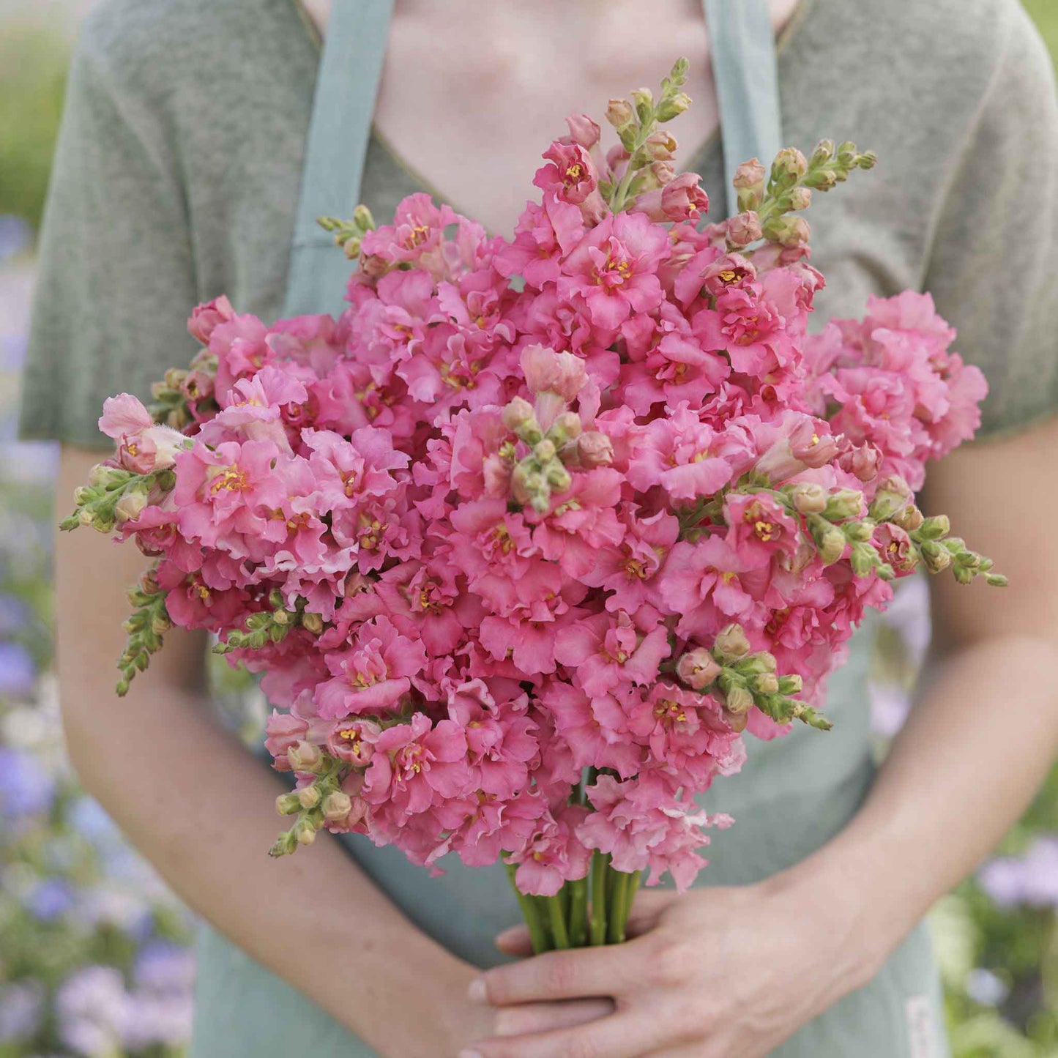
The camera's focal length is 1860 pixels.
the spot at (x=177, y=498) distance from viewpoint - 598 millimetres
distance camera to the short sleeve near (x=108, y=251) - 848 millimetres
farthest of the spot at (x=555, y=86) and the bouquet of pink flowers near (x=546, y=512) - the spot at (x=555, y=86)
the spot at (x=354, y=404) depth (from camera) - 641 millimetres
